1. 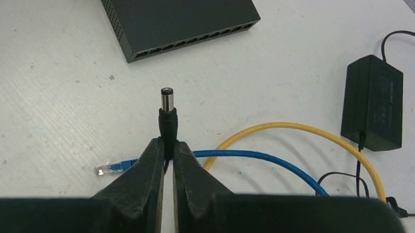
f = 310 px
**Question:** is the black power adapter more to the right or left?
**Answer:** Right

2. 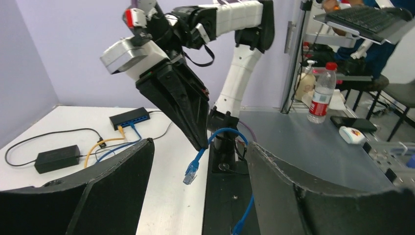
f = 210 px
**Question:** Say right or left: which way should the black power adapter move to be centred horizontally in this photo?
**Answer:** Right

